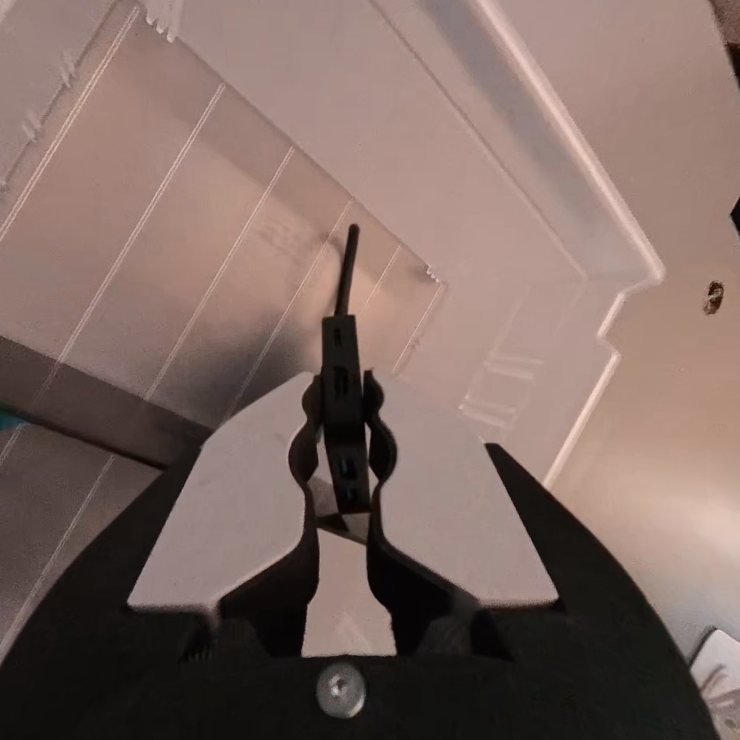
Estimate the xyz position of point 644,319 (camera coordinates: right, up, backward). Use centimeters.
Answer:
(23.5, 4.0, -37.9)

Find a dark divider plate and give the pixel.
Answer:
(14, 378)

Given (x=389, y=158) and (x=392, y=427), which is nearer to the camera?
(x=392, y=427)

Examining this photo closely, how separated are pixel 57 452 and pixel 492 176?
7.95 inches

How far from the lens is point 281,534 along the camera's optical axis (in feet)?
0.234

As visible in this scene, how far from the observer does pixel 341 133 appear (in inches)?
6.90

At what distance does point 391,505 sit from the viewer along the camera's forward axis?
0.078 meters

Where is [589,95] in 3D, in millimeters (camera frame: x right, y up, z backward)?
(132, 164, -277)

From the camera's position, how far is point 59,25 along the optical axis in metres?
0.132

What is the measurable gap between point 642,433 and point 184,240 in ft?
1.423

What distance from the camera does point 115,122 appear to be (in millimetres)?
160

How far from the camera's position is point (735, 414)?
50.7cm

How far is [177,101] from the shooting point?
0.168m

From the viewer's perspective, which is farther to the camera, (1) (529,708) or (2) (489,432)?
(2) (489,432)

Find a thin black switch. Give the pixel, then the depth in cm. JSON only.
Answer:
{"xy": [339, 351], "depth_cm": 13.1}

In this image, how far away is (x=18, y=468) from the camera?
15.5 cm

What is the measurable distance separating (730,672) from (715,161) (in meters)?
0.768

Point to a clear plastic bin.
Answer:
(227,148)

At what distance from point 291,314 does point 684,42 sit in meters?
0.331

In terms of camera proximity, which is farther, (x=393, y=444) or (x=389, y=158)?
(x=389, y=158)
